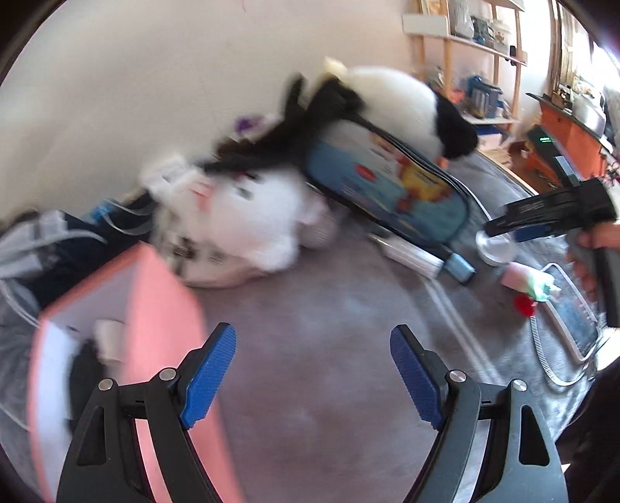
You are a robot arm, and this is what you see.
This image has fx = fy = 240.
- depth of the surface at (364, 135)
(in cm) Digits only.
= 23.6
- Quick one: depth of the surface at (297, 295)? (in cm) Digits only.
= 30.3
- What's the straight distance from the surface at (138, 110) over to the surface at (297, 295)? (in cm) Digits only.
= 65.7
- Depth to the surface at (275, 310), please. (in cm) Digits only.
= 29.5
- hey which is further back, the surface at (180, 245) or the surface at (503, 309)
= surface at (180, 245)
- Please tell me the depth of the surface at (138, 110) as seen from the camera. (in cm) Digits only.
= 43.1
